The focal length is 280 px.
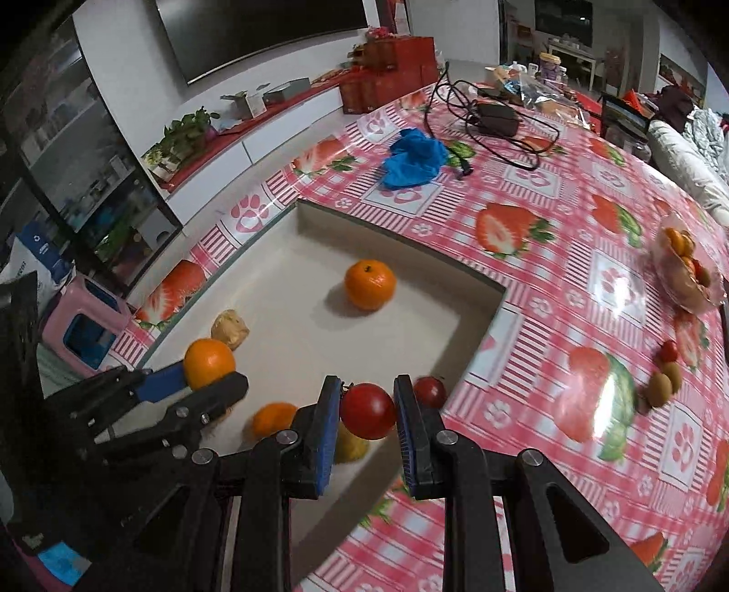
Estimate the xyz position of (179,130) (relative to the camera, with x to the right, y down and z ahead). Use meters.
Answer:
(-1.010, -0.971, 1.017)

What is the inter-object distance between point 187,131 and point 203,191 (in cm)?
37.2

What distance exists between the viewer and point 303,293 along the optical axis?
0.229m

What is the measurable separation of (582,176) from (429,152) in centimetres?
22.9

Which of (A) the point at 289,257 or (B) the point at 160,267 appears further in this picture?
(B) the point at 160,267

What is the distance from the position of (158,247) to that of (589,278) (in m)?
1.629

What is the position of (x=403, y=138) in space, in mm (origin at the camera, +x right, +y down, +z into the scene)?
(46, -228, 320)

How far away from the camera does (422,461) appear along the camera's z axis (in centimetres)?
6.9

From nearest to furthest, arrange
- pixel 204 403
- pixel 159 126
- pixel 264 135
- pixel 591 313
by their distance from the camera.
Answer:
pixel 204 403
pixel 591 313
pixel 159 126
pixel 264 135

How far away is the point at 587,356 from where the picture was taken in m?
0.164

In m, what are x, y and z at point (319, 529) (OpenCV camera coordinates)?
(-0.030, 0.135, 0.134)

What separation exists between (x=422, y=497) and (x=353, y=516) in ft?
0.351

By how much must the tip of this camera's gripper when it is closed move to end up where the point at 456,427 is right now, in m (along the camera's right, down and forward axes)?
(0.055, 0.037, 0.031)

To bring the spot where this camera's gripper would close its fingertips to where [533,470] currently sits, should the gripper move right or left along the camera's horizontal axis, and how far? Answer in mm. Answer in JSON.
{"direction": "right", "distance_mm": 43}

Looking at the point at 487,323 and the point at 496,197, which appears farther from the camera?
the point at 496,197

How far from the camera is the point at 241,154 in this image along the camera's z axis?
1294 millimetres

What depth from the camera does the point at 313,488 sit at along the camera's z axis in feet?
0.204

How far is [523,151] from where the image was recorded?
12.48 inches

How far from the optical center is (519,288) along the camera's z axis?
0.204 metres

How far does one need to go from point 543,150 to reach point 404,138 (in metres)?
0.219

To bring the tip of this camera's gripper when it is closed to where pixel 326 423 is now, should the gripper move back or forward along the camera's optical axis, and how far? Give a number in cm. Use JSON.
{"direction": "back", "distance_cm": 4.5}

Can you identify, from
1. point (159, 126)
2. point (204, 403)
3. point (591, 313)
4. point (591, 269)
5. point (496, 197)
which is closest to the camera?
point (204, 403)

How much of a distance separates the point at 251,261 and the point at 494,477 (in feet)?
0.805

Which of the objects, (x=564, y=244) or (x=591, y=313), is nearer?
(x=591, y=313)

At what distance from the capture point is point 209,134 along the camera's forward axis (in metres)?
1.195

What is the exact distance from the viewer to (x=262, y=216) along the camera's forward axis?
279 mm

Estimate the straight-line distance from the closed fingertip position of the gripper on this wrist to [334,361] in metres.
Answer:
0.069
